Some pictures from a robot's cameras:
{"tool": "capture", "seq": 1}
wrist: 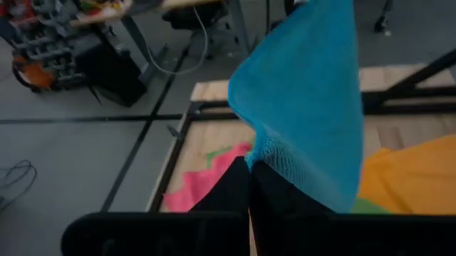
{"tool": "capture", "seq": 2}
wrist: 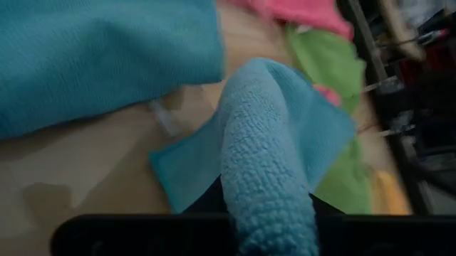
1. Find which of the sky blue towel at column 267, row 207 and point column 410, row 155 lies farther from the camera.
point column 410, row 155
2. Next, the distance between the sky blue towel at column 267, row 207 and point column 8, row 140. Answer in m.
approximately 0.14 m
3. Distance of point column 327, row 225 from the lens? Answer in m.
approximately 0.04 m
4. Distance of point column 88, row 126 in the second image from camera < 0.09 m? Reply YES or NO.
NO
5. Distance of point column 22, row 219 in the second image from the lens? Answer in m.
approximately 0.12 m
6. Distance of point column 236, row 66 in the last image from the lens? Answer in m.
approximately 0.26 m
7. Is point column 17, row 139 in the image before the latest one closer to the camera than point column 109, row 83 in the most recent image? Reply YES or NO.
NO
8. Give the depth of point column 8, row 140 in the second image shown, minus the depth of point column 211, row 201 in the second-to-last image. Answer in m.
0.06 m
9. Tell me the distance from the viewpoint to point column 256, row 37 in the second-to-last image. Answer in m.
approximately 2.56 m
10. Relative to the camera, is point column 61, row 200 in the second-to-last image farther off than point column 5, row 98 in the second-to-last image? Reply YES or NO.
NO
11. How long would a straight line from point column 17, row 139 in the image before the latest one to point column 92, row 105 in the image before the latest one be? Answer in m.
approximately 0.93 m
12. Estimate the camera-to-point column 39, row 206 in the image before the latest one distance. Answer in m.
approximately 1.89 m
